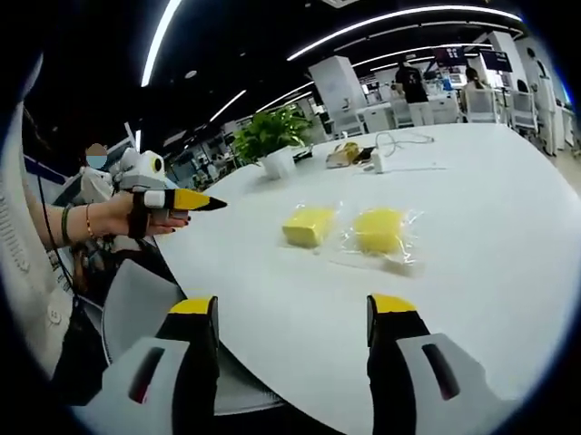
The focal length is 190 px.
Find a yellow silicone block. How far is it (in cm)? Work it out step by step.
Position in the image: (305, 230)
Endpoints: (283, 226), (329, 228)
Apparent size = sqrt((329 - 283)**2 + (228 - 226)**2) = 46 px
Actual size ~ 9.4 cm
Distance = focal length * actual size / apparent size = 190 * 9.4 / 46 = 38.8 cm
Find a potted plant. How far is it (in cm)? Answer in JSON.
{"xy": [265, 140], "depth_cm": 72.9}
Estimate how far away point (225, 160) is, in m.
5.652
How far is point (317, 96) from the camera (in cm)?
477.6
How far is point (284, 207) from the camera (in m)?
0.590
